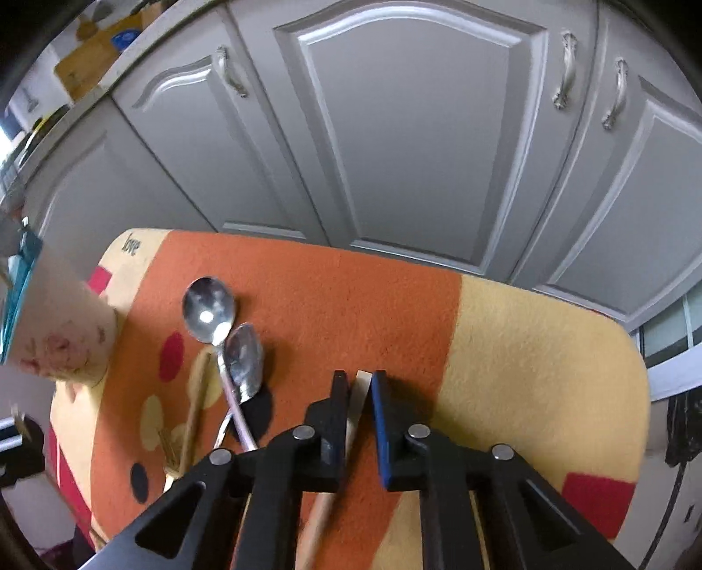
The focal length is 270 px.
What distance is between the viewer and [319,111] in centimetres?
32.2

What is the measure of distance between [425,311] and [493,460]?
0.09m

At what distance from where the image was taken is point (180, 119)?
0.37 metres

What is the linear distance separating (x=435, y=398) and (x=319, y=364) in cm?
6.0

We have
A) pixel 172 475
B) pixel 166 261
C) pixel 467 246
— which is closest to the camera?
pixel 172 475

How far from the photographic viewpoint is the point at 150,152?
483 mm

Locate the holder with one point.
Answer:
(62, 333)

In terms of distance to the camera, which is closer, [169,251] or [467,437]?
[467,437]

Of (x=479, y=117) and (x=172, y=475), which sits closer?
(x=172, y=475)

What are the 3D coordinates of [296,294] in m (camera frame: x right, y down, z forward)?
(-0.033, -0.010, 0.156)

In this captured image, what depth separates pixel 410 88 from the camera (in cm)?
24.6

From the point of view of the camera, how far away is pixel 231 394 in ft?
0.44

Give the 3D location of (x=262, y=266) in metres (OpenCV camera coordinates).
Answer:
(-0.060, -0.030, 0.170)

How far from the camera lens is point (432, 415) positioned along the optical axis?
11.6 centimetres

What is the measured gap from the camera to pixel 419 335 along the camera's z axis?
0.436ft

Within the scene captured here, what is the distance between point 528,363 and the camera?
11.5cm

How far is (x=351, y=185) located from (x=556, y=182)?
35.1 cm

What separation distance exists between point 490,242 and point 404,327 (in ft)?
1.39
